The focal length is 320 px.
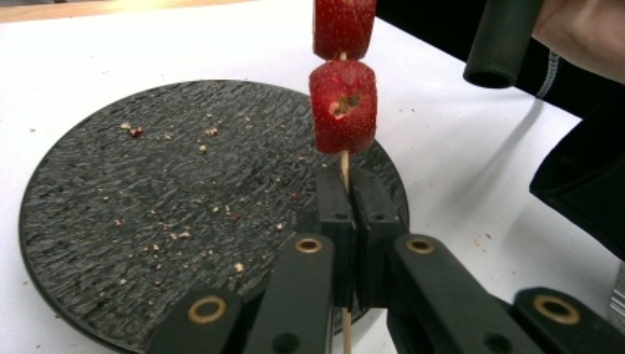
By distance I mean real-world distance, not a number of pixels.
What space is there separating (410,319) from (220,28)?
396 mm

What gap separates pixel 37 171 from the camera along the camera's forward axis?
0.538ft

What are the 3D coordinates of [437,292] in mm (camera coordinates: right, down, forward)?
(22, 21, 57)

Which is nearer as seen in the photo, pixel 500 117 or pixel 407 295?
pixel 407 295

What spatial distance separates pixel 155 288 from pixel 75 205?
0.208 ft

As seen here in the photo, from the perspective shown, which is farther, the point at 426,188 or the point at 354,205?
the point at 426,188

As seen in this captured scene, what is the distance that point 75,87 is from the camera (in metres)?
0.25

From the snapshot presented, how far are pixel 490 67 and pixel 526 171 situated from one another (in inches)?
7.32

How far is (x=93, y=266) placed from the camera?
0.465 ft

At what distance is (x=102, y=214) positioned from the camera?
163mm

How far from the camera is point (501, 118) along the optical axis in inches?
13.81

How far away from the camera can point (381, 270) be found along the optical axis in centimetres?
7.9

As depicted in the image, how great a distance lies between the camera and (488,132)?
12.81 inches

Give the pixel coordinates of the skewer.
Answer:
(342, 165)

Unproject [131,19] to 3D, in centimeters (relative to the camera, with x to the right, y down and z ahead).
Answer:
(-20.1, -17.5, 35.2)

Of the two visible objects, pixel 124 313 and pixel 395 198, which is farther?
pixel 395 198

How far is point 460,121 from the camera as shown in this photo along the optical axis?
1.081 feet

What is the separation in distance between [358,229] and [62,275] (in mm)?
130
